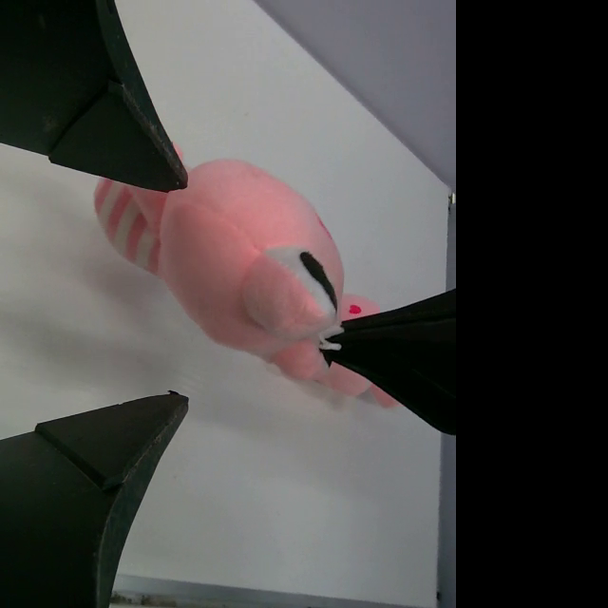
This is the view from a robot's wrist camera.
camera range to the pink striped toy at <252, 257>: 15.0 cm.
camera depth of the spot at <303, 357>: 19.3 cm.
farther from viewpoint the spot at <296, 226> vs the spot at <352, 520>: The spot at <352, 520>.
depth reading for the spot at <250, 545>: 35.5 cm.
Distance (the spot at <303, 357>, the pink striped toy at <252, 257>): 7.0 cm.
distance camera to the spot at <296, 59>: 54.8 cm.
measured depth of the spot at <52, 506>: 6.8 cm.
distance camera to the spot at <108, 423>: 11.6 cm.
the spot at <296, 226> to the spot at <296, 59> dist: 51.9 cm.
